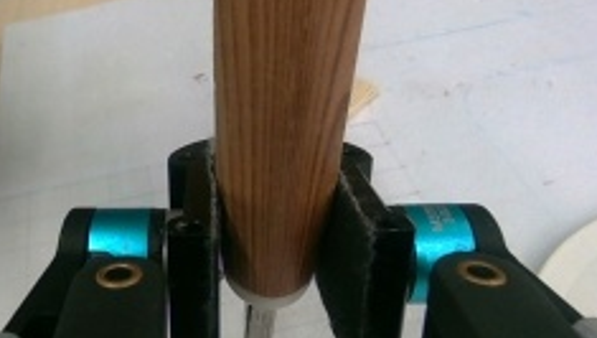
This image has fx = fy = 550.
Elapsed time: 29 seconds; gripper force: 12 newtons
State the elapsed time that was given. The elapsed time is 29 seconds.
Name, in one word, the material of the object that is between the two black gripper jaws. Wood
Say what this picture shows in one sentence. A black gripper with teal accents has its two jaws around a brown wooden rod-shaped handle above a pale surface.
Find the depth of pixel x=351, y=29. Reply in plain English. Pixel x=351, y=29 sits 7.8 centimetres from the camera.
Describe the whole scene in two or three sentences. A brown, wood-grained cylindrical handle extends down from the top of the view between two black gripper jaws. The gripper's linkages have shiny teal parts and brass-coloured rings. Behind them is a whitish surface with faint lines, and part of a pale rounded object shows at the right edge.
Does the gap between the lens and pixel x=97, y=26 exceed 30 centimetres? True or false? true
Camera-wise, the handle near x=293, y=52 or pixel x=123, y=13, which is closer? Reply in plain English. Comparing the handle near x=293, y=52 with pixel x=123, y=13, the nearer to the camera is the handle near x=293, y=52.
